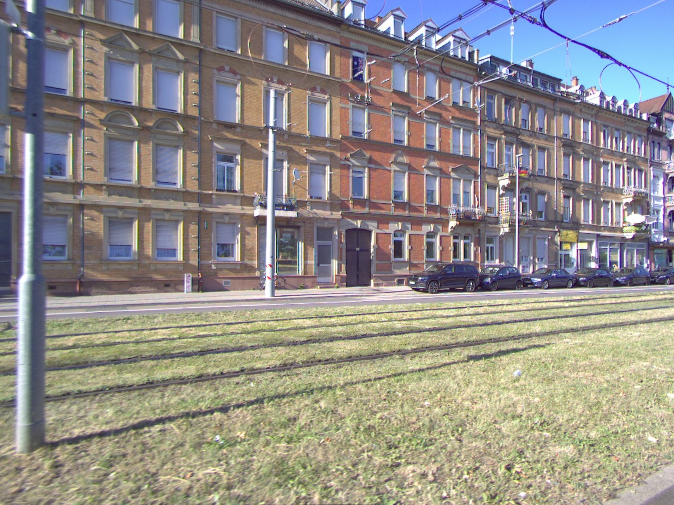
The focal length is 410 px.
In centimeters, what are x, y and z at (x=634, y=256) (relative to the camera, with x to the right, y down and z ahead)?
(3004, 43, 4152)

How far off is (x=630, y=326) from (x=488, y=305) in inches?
176

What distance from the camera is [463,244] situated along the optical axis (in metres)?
32.1

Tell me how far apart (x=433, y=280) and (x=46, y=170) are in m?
20.1

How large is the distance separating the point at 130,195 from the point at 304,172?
9.49 meters

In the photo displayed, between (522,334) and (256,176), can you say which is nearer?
(522,334)

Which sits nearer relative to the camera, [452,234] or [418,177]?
[418,177]

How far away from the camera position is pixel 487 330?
8195mm

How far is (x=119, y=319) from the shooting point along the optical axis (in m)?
10.3

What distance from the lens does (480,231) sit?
31.7m

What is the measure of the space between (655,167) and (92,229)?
52200 millimetres

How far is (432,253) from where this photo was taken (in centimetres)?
2963

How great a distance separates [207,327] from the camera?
8.65 meters

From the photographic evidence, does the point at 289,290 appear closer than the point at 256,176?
Yes

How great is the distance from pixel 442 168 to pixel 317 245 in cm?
1127

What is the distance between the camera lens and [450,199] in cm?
3351

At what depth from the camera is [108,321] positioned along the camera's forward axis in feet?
32.6

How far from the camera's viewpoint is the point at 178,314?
1106cm

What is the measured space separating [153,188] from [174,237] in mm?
2539

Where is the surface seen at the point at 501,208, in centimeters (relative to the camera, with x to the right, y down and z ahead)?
(1279, -333, 3204)

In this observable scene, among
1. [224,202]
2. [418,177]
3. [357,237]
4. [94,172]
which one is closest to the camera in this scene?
[94,172]

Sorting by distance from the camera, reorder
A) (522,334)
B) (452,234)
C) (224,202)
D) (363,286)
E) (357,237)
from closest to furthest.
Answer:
(522,334) < (224,202) < (363,286) < (357,237) < (452,234)

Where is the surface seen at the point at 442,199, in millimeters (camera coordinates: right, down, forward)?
(7629, -3695, 29940)
